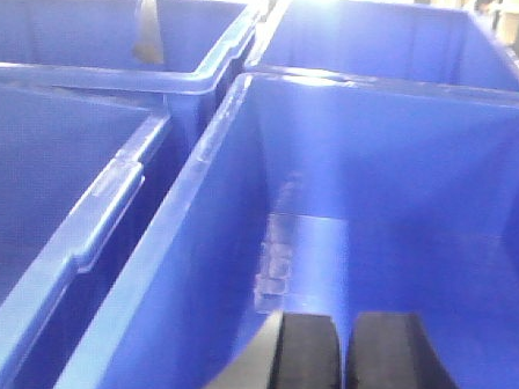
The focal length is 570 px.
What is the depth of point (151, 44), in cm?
74.8
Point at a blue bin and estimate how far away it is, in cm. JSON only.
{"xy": [341, 41], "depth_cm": 102.1}
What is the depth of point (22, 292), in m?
0.294
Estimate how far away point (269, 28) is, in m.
0.765
